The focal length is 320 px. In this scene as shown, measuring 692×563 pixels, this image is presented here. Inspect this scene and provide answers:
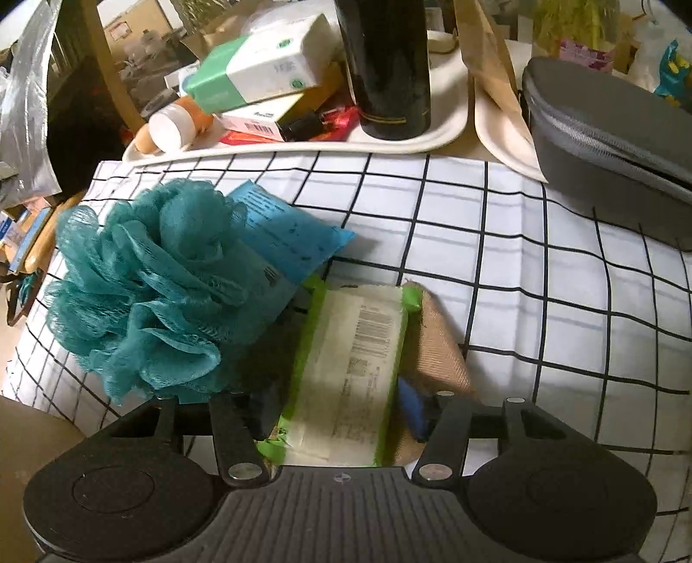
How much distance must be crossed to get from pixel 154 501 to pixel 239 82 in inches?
12.28

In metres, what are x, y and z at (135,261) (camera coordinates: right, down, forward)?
(-0.076, -0.014, 0.101)

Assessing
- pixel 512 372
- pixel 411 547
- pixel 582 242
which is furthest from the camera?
pixel 582 242

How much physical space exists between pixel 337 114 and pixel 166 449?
0.292m

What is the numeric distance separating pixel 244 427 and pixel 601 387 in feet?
0.604

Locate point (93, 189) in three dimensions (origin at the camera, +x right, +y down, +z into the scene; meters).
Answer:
(-0.369, -0.165, 0.355)

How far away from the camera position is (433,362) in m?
0.155

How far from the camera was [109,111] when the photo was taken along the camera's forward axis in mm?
468

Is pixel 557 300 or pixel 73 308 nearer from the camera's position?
pixel 73 308

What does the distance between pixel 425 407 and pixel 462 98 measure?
10.96 inches

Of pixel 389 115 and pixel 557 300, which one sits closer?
pixel 557 300

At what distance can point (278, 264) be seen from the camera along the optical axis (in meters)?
0.196

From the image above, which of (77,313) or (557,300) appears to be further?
(557,300)

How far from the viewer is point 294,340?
0.608 ft

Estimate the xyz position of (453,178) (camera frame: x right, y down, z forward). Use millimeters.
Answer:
(83, -91, 220)

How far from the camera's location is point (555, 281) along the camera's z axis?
0.555 feet

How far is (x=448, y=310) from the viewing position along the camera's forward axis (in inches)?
7.04

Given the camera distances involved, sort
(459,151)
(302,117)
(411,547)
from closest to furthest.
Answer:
(411,547) → (459,151) → (302,117)

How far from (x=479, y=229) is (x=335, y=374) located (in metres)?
0.132

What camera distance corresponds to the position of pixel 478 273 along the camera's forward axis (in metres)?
0.184

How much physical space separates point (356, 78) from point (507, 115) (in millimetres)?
128

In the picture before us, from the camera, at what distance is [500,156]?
0.208m

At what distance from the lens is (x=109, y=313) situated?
0.329ft
